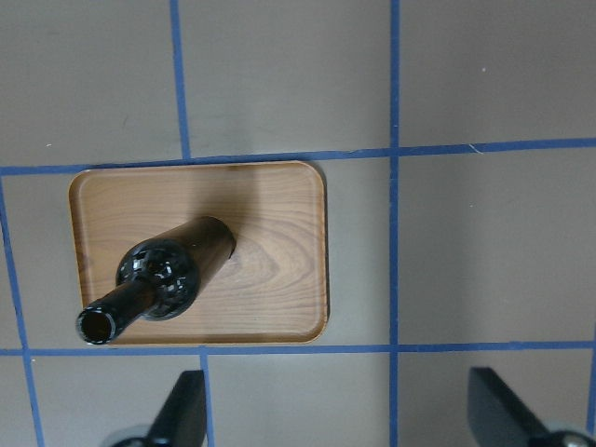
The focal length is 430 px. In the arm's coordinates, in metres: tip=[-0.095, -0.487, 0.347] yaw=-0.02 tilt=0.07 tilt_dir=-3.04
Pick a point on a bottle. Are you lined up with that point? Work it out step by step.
Bottle: pixel (162, 274)
Going straight down, the gripper lands at: (334, 236)
Error right in the picture ≈ -0.141 m
Error up in the picture ≈ -0.004 m
Picture right, in the arm's axes = (cos(yaw), sin(yaw)) = (cos(-0.02), sin(-0.02)) = (1.000, -0.020)
Picture up, in the arm's axes = (-sin(yaw), cos(yaw)) = (0.020, 1.000)
Move = error right · picture right + error up · picture up = -0.141 · (1.000, -0.020) + (-0.004) · (0.020, 1.000) = (-0.141, -0.001) m
Goal = tip + move = (-0.095, -0.487) + (-0.141, -0.001) = (-0.236, -0.488) m
Length of the move = √((-0.141)² + (-0.001)²) = 0.141 m
Lined up (within 0.02 m)? 0.141 ≥ 0.02, so no
